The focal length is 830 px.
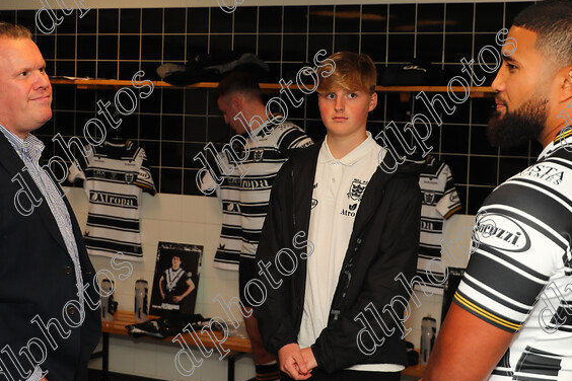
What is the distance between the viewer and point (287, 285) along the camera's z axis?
2.66m

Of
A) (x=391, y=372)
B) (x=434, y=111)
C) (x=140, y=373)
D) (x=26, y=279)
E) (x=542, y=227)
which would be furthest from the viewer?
(x=140, y=373)

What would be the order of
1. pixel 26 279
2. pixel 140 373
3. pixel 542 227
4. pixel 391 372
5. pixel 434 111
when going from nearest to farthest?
pixel 542 227 → pixel 26 279 → pixel 391 372 → pixel 434 111 → pixel 140 373

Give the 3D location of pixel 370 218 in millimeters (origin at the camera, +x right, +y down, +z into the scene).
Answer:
(260, 86, 2573)

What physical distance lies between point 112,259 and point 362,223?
2.70m

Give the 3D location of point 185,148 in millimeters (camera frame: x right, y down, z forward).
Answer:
(-582, -243, 4763)

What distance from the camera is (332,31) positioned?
174 inches

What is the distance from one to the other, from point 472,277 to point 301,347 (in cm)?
135

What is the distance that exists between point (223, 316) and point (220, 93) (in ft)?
4.40

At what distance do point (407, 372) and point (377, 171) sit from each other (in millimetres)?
1752

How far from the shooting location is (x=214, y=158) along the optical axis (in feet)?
15.3

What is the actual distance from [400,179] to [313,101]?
6.08 ft

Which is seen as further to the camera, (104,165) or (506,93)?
(104,165)

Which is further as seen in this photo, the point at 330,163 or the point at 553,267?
the point at 330,163

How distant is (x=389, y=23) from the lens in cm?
430

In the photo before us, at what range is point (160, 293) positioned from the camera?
4.82 meters

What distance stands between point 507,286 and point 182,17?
146 inches

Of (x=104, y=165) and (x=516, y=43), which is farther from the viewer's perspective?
(x=104, y=165)

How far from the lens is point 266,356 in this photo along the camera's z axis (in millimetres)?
3709

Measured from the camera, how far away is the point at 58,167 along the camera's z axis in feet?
16.5

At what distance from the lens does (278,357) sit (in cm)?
263

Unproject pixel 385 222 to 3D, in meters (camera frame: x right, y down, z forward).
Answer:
(0.31, 0.10, 2.59)

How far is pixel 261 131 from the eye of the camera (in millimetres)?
4112
